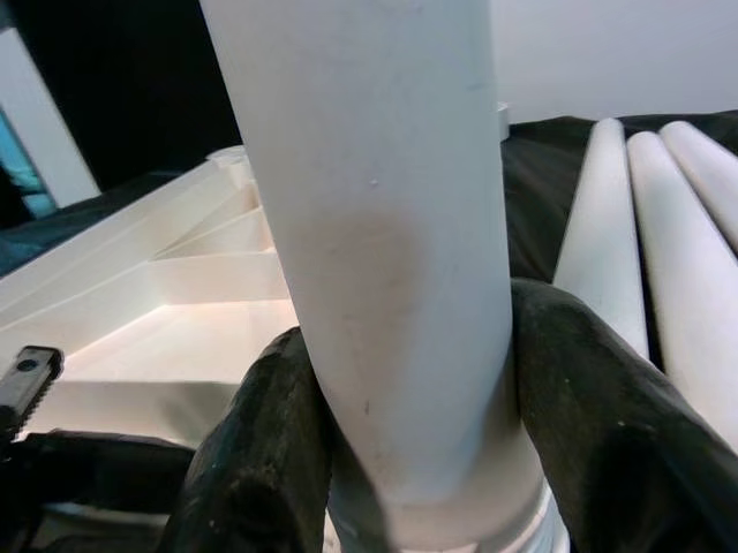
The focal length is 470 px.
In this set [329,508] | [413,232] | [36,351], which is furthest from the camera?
[36,351]

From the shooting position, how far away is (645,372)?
61 millimetres

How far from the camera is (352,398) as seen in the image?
0.070m

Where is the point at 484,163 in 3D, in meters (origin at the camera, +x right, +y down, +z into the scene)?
(0.015, -0.015, 0.062)

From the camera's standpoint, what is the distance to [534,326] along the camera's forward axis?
0.073 metres

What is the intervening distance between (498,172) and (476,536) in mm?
64

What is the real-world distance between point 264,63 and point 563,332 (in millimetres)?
55

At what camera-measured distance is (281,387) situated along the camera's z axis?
0.217ft

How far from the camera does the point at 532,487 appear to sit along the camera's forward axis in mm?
86

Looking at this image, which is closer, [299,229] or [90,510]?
[299,229]

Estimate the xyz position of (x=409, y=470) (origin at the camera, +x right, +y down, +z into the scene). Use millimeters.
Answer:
(6, 32, 75)

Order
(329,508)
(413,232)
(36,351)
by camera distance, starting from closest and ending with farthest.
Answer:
(413,232) < (329,508) < (36,351)

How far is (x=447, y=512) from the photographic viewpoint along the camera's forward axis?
0.261 feet

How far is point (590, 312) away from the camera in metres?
0.074

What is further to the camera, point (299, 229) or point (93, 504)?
point (93, 504)

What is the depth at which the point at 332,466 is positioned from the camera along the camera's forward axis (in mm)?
80

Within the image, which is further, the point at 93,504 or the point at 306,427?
the point at 93,504

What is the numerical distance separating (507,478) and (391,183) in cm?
5.8

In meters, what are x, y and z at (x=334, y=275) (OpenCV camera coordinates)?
(-0.005, 0.001, 0.062)

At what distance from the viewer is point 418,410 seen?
7.0 cm

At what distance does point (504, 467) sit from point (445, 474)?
1.2 centimetres

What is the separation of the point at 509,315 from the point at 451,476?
0.028 metres
